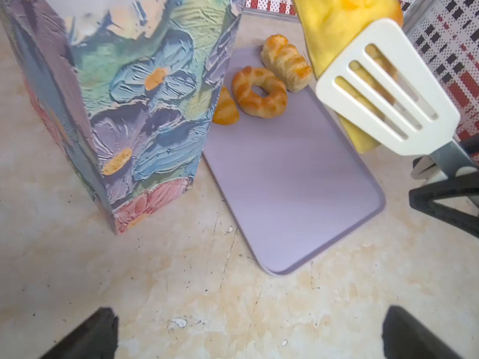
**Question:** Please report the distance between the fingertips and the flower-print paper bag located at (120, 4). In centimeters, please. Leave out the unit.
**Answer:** 13.5

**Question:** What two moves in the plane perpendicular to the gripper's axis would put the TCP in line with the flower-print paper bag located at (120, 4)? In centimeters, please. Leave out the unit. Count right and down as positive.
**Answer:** (-5.6, -9.4)

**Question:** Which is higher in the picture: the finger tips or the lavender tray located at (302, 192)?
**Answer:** the lavender tray located at (302, 192)

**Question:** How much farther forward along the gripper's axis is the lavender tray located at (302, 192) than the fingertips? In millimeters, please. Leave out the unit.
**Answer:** 307

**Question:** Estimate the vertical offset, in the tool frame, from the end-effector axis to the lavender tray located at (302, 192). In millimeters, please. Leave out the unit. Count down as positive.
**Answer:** 138

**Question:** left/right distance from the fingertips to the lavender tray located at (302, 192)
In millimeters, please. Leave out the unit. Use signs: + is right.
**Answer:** 87

